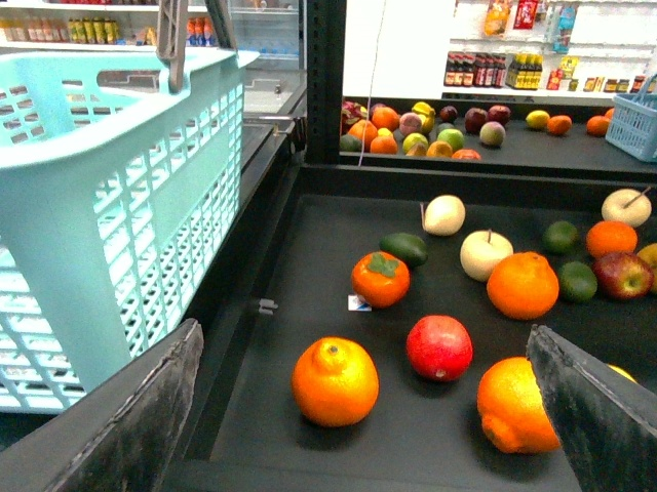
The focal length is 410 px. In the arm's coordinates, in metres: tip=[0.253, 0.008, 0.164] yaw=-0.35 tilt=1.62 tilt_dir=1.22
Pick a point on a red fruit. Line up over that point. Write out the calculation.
Red fruit: pixel (440, 347)
Where the gripper would land: below the image
Error right in the image ≈ 0.136 m
Error up in the image ≈ 0.301 m
Image right, in the arm's axes = (cos(yaw), sin(yaw)) = (cos(-0.35), sin(-0.35)) = (0.939, -0.343)
Image up, in the arm's axes = (-sin(yaw), cos(yaw)) = (0.343, 0.939)
Move = error right × image right + error up × image up = 0.136 × (0.939, -0.343) + 0.301 × (0.343, 0.939) = (0.231, 0.236) m
Goal = tip + move = (0.253, 0.008) + (0.231, 0.236) = (0.484, 0.244) m
Length of the move = √(0.231² + 0.236²) = 0.330 m
Lined up already (within 0.02 m)? 0.330 ≥ 0.02, so no
